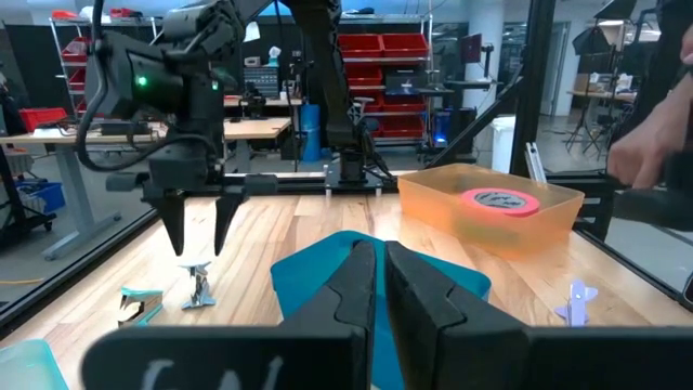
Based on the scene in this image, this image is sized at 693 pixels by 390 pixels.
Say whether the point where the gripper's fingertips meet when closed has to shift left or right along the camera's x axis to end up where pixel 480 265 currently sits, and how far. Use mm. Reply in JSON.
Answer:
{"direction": "right", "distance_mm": 167}

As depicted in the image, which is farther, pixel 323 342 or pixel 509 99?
pixel 509 99

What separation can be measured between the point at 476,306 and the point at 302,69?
4.269 metres

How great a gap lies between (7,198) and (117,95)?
2973mm

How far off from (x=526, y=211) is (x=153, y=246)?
568 millimetres

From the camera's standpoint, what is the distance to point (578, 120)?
4257mm

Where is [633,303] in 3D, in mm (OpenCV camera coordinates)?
(320, 118, 390)

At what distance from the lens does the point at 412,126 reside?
14.115 ft

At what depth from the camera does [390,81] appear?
3993mm

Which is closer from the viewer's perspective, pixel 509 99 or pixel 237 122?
pixel 509 99

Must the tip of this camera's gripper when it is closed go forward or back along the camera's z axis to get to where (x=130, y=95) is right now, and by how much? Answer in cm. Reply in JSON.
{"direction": "forward", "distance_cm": 20.5}

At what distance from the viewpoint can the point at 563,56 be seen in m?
4.271

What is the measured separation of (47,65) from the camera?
4.191m

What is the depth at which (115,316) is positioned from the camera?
383mm

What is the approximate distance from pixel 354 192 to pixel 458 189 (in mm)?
219

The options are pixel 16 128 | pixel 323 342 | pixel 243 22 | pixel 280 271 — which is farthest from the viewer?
pixel 16 128

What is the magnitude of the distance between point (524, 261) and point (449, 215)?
12.7cm

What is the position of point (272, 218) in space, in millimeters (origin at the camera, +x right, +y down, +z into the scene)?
(-141, 36, 642)

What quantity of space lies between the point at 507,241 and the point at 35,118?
9.209 ft

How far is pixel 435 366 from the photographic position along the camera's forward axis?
6.2cm

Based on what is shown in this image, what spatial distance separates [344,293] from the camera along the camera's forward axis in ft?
0.235

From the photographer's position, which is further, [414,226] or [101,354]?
[414,226]

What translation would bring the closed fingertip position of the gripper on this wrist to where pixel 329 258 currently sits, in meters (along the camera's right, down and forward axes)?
(-0.033, 0.049, 0.294)

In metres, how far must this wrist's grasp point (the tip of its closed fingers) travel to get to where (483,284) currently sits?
0.244

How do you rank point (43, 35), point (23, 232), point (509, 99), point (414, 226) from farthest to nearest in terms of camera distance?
point (43, 35) → point (23, 232) → point (509, 99) → point (414, 226)

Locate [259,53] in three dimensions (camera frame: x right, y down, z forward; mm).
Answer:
(-1138, -1833, 4416)

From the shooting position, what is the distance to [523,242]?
47.7 cm
